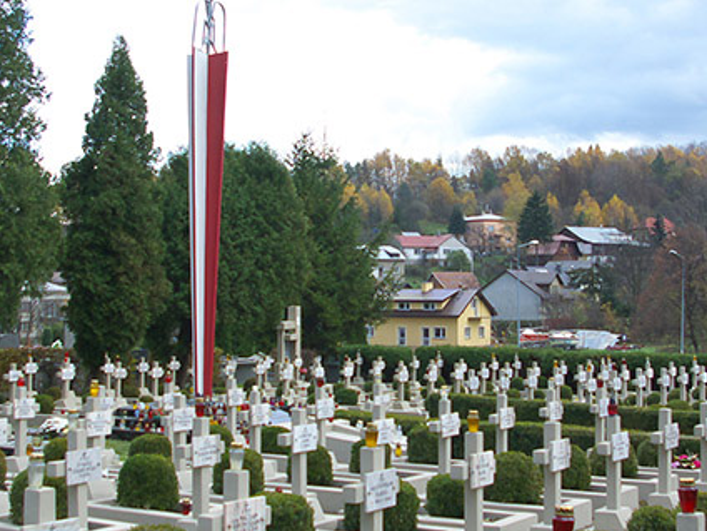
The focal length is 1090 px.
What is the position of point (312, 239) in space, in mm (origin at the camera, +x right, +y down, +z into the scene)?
(-1473, -943, 39541)

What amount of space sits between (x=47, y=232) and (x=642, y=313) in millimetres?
34174

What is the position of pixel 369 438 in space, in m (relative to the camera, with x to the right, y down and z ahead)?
(0.14, 1.48, 9.46)

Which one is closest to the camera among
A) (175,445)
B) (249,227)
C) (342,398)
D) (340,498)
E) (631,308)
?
(340,498)

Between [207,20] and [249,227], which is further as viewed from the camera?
[249,227]

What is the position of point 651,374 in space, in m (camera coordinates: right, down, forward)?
(8.51, 3.11, 31.26)

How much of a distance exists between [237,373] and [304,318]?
23.3 feet

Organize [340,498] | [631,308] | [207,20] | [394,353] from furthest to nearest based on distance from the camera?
[631,308] → [394,353] → [207,20] → [340,498]

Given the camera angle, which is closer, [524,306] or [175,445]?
[175,445]

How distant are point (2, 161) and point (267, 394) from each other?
8935mm

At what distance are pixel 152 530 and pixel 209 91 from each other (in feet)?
42.7

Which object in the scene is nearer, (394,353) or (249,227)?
(249,227)

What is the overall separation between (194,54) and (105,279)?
35.0 ft

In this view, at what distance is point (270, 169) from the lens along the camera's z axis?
3496cm

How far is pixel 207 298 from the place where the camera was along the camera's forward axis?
20.2m

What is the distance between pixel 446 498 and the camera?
12085mm

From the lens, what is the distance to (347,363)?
31.1 meters

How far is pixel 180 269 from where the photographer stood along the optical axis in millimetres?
32737

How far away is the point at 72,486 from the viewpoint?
33.9 feet

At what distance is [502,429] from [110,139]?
58.8ft

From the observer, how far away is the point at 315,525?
11882mm

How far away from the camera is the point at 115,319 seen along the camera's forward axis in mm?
29599

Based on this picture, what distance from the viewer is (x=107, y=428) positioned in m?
14.5
